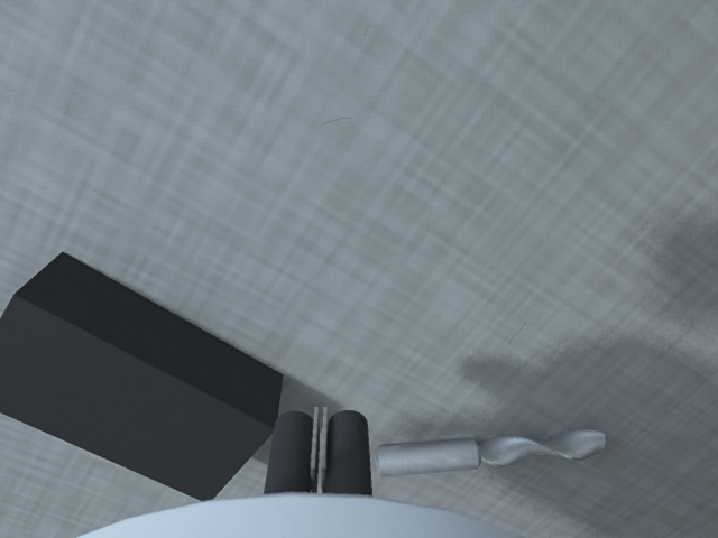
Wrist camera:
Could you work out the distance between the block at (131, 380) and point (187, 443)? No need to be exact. 28 millimeters
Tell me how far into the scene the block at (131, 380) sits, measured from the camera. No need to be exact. 149 millimeters
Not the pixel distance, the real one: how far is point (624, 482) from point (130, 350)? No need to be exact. 209 millimeters
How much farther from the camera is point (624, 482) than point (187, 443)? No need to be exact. 60 millimeters
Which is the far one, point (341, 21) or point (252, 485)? Point (252, 485)
